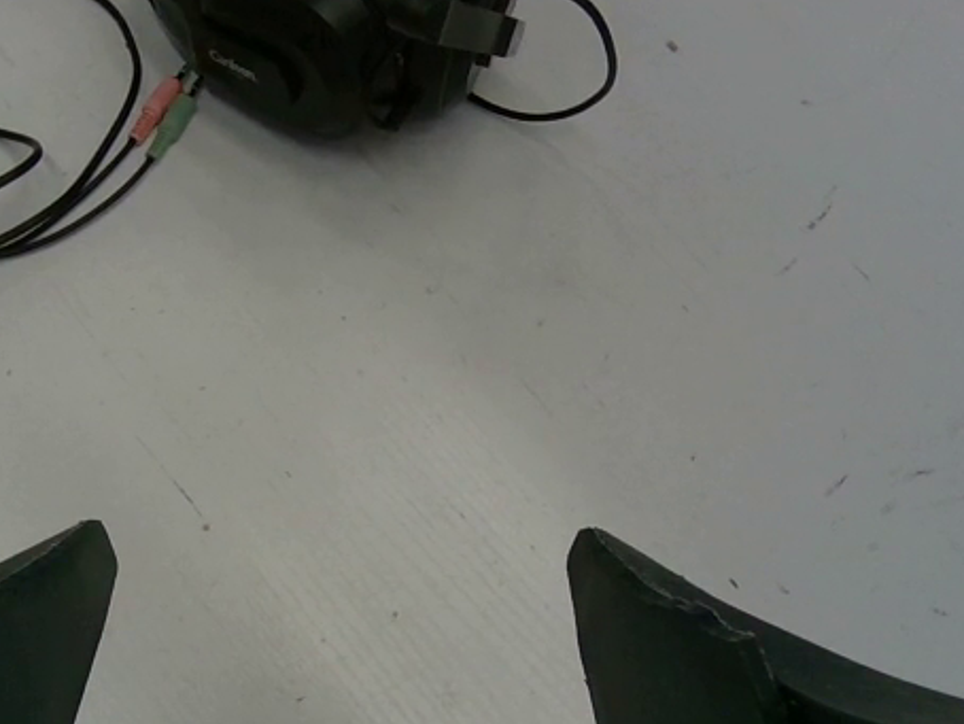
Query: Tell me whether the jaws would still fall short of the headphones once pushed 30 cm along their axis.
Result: nope
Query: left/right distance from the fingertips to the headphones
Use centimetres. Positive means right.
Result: -1.7
